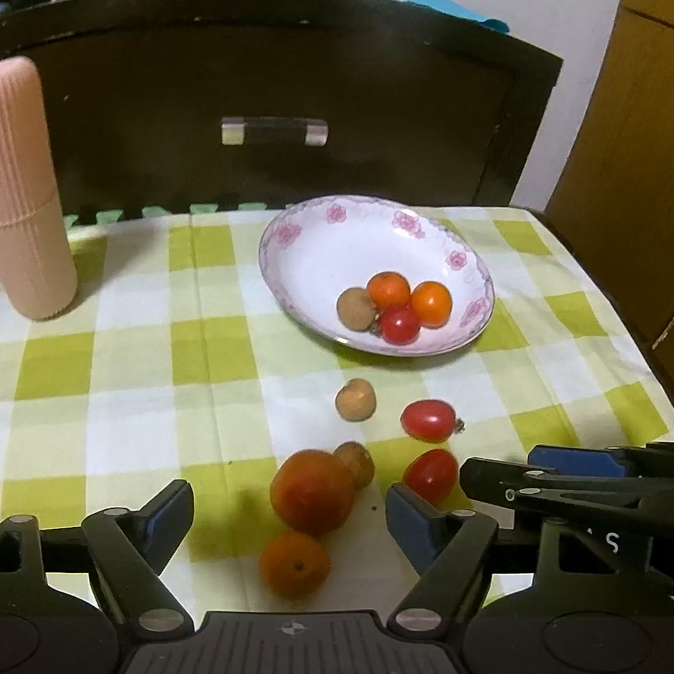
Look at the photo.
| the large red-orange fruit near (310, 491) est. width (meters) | 0.041 |
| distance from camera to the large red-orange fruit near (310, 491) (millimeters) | 201 |
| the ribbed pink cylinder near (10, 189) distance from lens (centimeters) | 19.5 |
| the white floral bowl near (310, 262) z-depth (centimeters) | 33.9 |
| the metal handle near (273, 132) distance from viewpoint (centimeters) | 32.1 |
